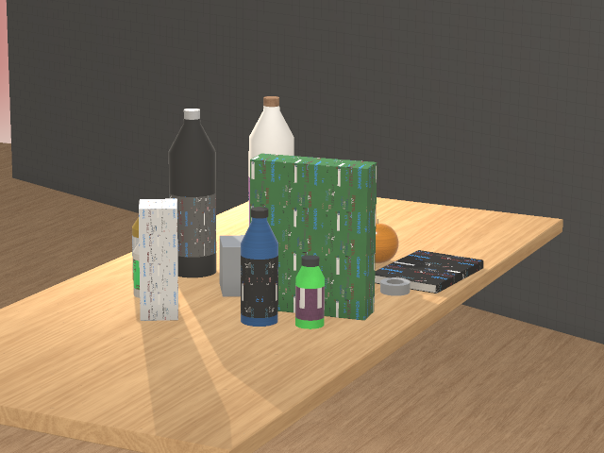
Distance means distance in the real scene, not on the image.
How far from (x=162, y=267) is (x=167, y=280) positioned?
0.081 ft

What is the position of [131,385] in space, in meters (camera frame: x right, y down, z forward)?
(-0.260, 0.243, 2.578)

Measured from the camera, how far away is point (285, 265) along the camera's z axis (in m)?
2.93

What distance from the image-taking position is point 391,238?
323.9 centimetres

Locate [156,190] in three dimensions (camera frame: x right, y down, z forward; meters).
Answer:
(-0.630, -0.157, 7.297)

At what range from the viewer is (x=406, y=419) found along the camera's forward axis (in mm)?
4967

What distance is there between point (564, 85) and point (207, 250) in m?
2.72

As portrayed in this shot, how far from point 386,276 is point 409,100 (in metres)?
3.07

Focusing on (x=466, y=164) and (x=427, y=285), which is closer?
(x=427, y=285)

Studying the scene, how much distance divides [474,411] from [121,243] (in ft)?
7.53

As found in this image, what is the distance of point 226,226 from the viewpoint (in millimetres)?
3541

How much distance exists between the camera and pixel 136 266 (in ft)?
9.91

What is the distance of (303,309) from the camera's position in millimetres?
2854

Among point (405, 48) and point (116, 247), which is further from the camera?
point (116, 247)

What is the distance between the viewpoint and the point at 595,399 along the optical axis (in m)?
5.14

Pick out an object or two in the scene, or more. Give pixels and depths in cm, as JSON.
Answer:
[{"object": "box", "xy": [321, 226], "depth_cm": 289.4}]

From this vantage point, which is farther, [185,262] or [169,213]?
[185,262]

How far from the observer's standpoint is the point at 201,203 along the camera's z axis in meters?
3.13
